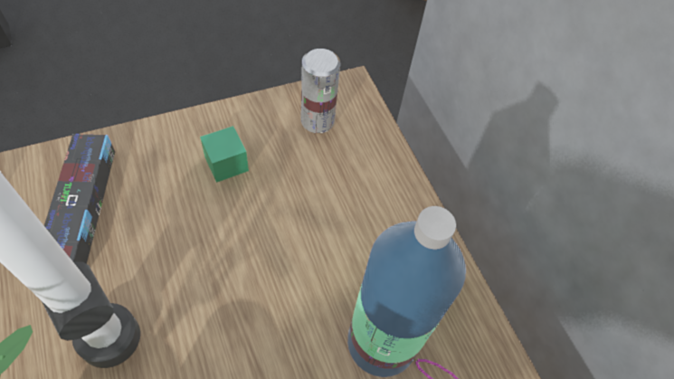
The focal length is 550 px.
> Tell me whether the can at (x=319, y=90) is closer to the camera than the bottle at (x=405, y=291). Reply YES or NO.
NO
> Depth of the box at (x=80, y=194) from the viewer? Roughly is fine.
29 inches
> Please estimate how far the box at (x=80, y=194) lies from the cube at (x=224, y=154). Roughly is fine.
7 inches
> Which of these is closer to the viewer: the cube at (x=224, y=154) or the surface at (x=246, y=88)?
the cube at (x=224, y=154)
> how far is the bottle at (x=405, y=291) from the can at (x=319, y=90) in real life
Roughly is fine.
15 inches
